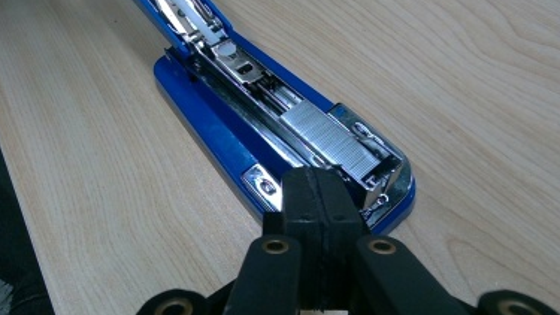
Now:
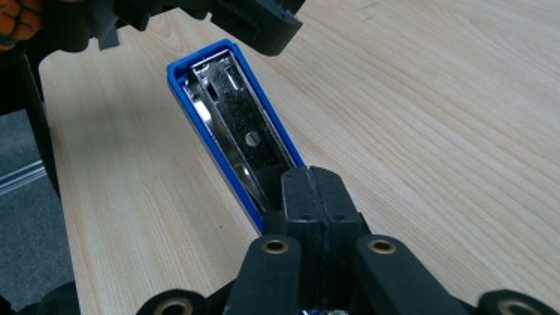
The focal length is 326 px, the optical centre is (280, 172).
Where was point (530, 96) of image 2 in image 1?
out of view
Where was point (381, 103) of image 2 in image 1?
out of view
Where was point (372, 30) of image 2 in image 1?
out of view
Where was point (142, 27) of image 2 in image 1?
moved
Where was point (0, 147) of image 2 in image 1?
out of view
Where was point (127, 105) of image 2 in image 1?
out of view
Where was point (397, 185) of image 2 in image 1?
out of view
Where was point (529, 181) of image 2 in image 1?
out of view
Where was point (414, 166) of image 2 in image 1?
out of view
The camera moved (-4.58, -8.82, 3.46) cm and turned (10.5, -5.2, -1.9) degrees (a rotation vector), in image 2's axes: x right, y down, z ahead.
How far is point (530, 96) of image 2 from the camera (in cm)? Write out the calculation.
Match in image 1: out of view, so can't triangulate
Estimated depth: about 22.2 cm
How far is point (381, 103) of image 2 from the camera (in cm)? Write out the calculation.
Match in image 1: out of view, so can't triangulate
Estimated depth: about 23.4 cm
